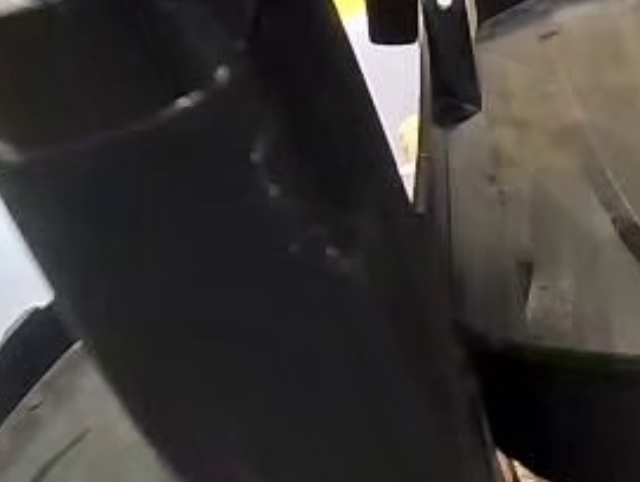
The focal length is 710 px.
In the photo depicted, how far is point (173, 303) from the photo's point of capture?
0.066 metres

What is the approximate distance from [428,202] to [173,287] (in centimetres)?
8.2

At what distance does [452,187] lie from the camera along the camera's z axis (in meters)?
0.177

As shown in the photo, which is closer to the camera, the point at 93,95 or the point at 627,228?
the point at 93,95

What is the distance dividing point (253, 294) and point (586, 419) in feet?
0.196

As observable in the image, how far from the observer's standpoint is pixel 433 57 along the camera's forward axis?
0.576 ft

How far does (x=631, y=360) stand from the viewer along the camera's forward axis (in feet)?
0.310

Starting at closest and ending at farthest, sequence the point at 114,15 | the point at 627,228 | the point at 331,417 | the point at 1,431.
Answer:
the point at 114,15 < the point at 331,417 < the point at 627,228 < the point at 1,431

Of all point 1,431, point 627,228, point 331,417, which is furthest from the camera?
point 1,431

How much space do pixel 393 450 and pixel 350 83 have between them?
0.038 meters

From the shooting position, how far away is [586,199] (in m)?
0.166

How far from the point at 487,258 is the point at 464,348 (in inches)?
2.67

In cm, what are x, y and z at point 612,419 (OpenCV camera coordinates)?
(4.1, 2.5, 9.9)

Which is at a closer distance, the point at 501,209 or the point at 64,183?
the point at 64,183

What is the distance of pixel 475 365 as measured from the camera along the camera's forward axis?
0.099 m

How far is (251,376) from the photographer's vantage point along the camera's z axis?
71 mm

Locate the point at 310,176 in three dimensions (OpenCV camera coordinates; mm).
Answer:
(-1, -6, 61)

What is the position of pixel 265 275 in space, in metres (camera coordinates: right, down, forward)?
(-0.005, 0.003, 0.065)

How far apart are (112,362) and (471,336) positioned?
0.055 metres

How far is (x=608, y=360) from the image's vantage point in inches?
3.70

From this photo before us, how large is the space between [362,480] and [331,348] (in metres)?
0.017

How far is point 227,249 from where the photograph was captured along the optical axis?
6.3cm
